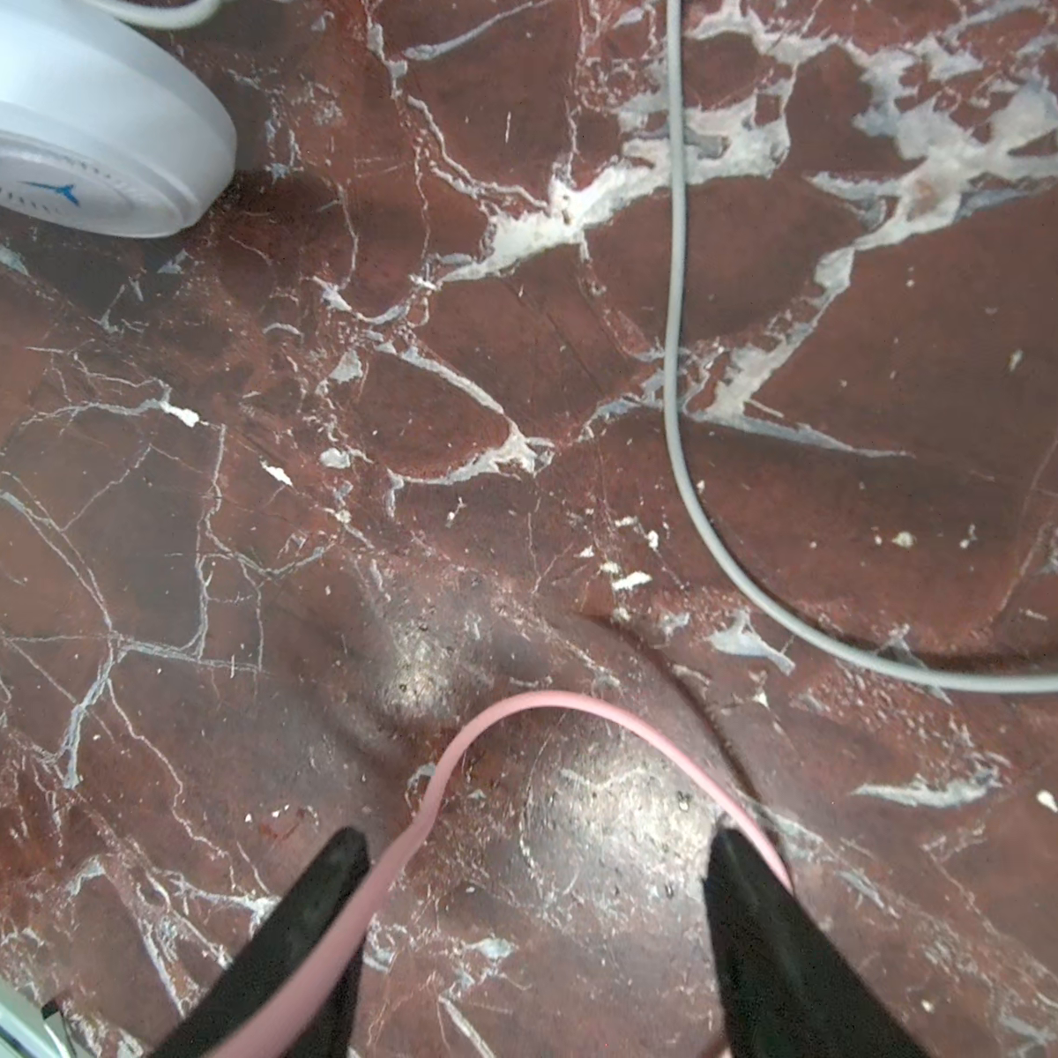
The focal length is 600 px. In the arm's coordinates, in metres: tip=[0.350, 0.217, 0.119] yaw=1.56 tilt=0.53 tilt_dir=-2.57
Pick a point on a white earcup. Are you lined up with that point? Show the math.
White earcup: pixel (22, 119)
Where the gripper would land: (626, 671)
Error right in the image ≈ -0.150 m
Error up in the image ≈ 0.149 m
Image right, in the arm's axes = (cos(yaw), sin(yaw)) = (cos(1.56), sin(1.56)) = (0.011, 1.000)
Image up, in the arm's axes = (-sin(yaw), cos(yaw)) = (-1.000, 0.011)
Move = error right × image right + error up × image up = -0.150 × (0.011, 1.000) + 0.149 × (-1.000, 0.011) = (-0.151, -0.148) m
Goal = tip + move = (0.350, 0.217) + (-0.151, -0.148) = (0.199, 0.069) m
Length of the move = √((-0.151)² + (-0.148)²) = 0.211 m
Lined up (within 0.02 m)? 0.211 ≥ 0.02, so no
